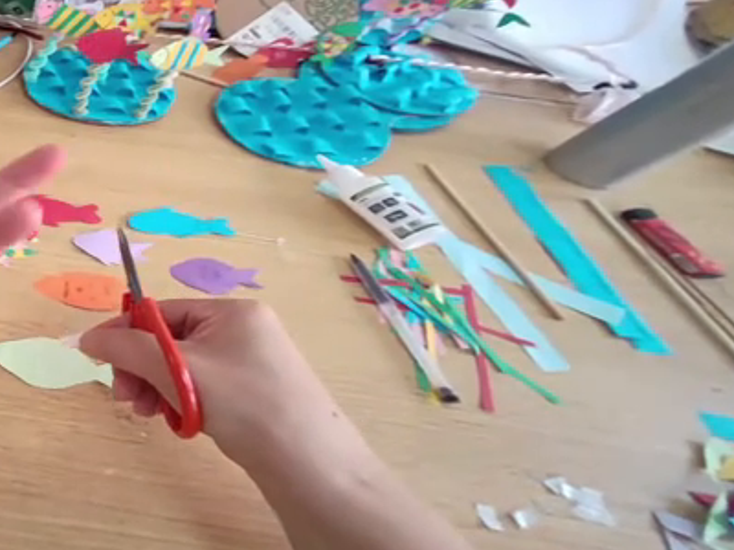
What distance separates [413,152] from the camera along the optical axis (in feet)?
2.070

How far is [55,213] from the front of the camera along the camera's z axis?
38.3cm

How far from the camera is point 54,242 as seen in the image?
367mm

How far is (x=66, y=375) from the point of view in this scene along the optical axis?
0.316m

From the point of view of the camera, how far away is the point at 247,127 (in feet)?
1.773

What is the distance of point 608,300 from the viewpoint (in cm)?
59.7

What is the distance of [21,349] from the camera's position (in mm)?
306

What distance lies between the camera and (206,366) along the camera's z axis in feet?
0.811

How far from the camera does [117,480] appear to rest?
0.976ft
